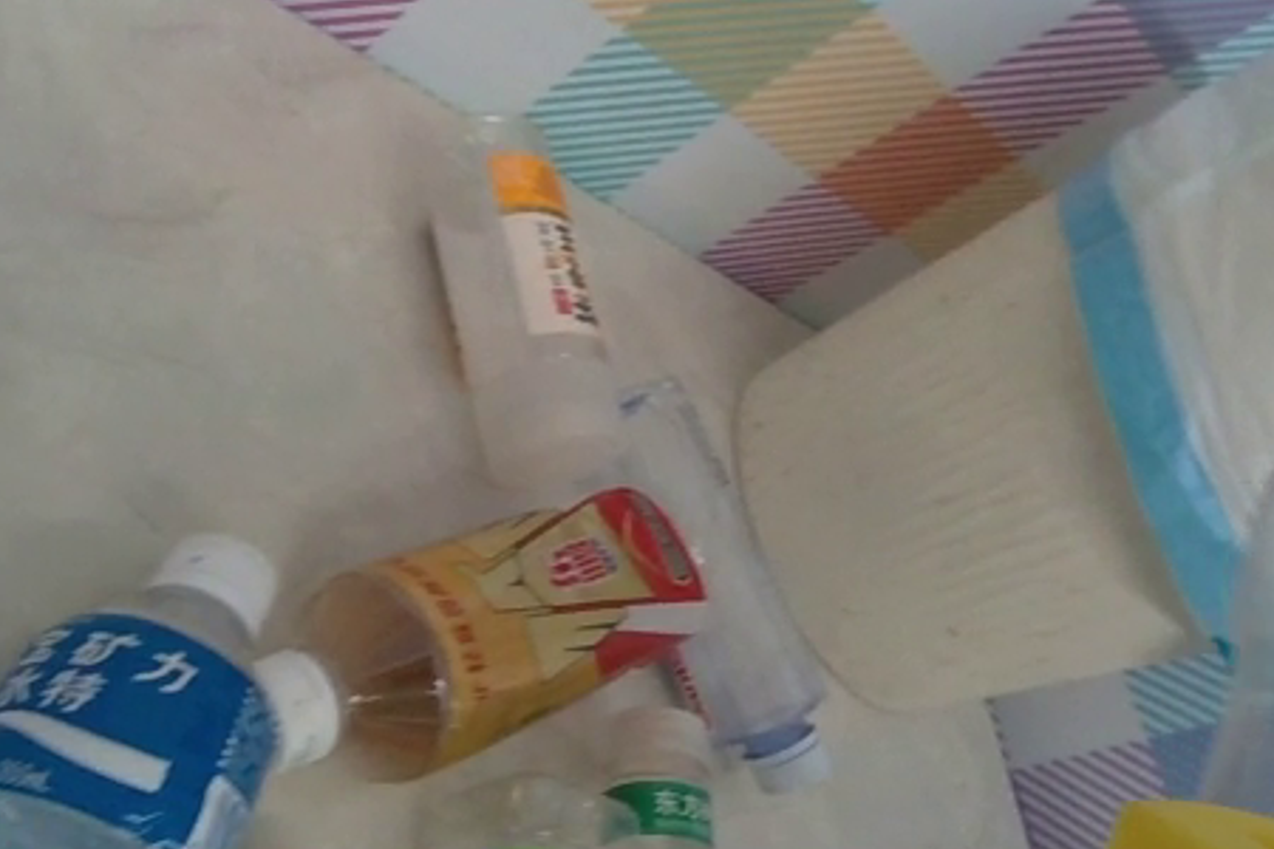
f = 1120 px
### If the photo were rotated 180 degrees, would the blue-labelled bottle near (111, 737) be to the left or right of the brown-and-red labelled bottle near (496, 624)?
right

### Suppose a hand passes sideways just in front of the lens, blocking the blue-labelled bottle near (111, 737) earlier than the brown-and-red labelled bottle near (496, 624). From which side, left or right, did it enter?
left

